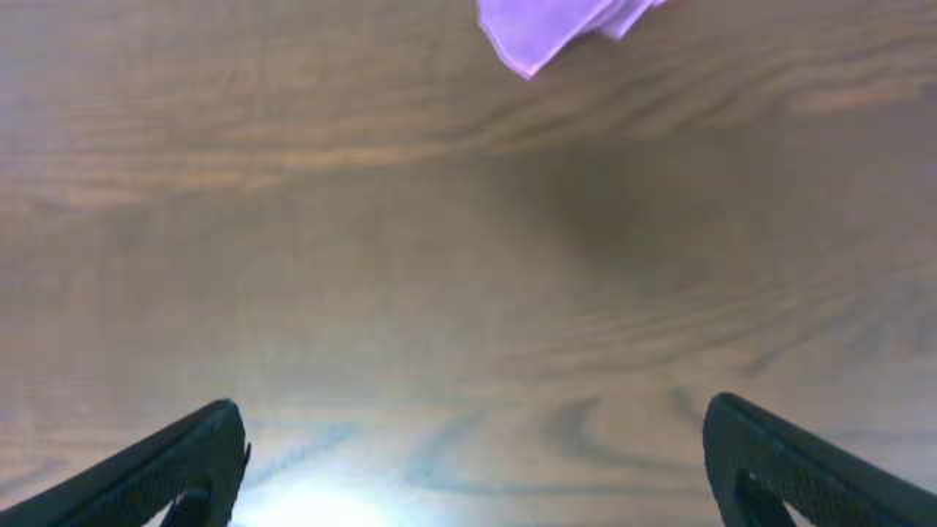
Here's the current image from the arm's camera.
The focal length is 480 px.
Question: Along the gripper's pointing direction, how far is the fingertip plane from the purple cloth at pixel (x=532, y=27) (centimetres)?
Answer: About 32.7 centimetres

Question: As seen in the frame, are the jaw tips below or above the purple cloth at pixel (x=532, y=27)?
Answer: Below

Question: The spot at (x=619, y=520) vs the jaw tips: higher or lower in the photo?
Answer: Lower

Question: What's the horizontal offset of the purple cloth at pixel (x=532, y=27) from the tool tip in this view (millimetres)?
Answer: Right by 49 millimetres

